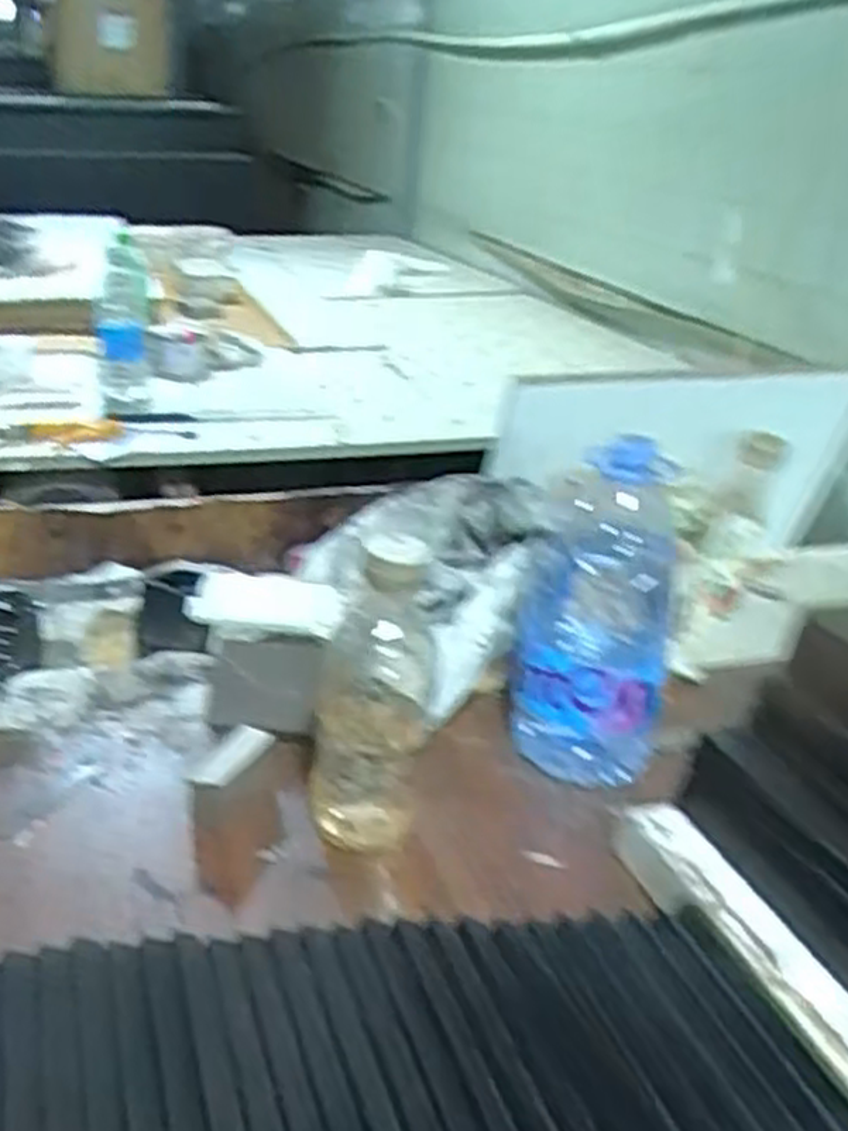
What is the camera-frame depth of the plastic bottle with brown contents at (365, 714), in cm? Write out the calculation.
Opposite edges: (399, 534), (347, 852)
True size across the line of sight: about 20.5 cm
Apparent size = sqrt((399 - 347)^2 + (852 - 534)^2) = 322 px
Focal length: about 1020 px
Depth = focal length * true size / apparent size = 1020 * 20.5 / 322 = 64.9 cm
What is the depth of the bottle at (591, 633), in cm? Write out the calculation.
Opposite edges: (624, 434), (591, 788)
True size across the line of sight: about 25.9 cm
Apparent size = sqrt((624 - 591)^2 + (788 - 434)^2) = 356 px
Depth = focal length * true size / apparent size = 1020 * 25.9 / 356 = 74.2 cm
